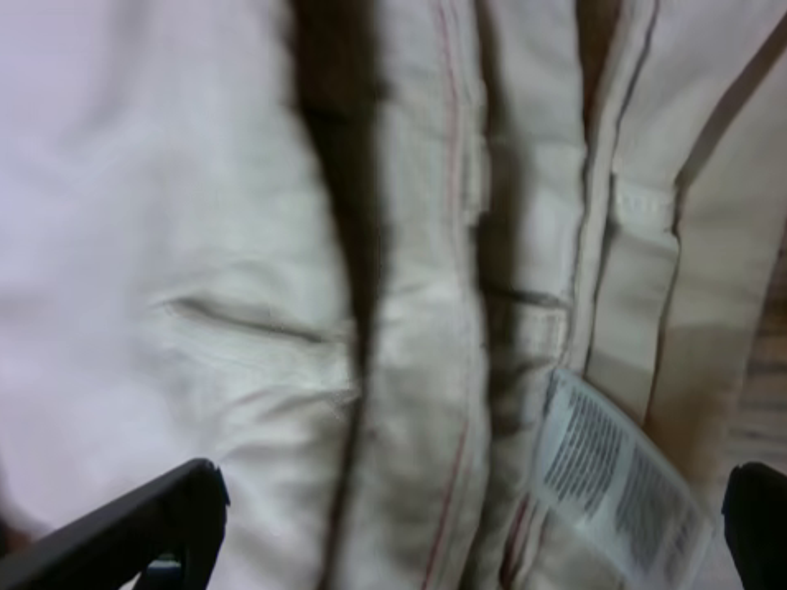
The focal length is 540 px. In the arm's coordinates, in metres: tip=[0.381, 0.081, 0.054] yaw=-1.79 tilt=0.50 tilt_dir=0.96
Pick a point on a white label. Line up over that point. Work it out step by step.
White label: pixel (608, 483)
Spot straight below the gripper: (560, 389)
Error right in the picture: about 0.014 m
Error up in the picture: about -0.022 m
Picture right, in the arm's axes = (cos(yaw), sin(yaw)) = (cos(-1.79), sin(-1.79)) = (-0.217, -0.976)
Picture up, in the arm's axes = (-sin(yaw), cos(yaw)) = (0.976, -0.217)
Move = error right * picture right + error up * picture up = 0.014 * (-0.217, -0.976) + (-0.022) * (0.976, -0.217) = (-0.025, -0.009) m
Goal = tip + move = (0.381, 0.081) + (-0.025, -0.009) = (0.356, 0.072) m
Length of the move = sqrt((-0.025)^2 + (-0.009)^2) = 0.027 m
Lined up to begin with (within 0.02 m)? 0.027 >= 0.02, so no
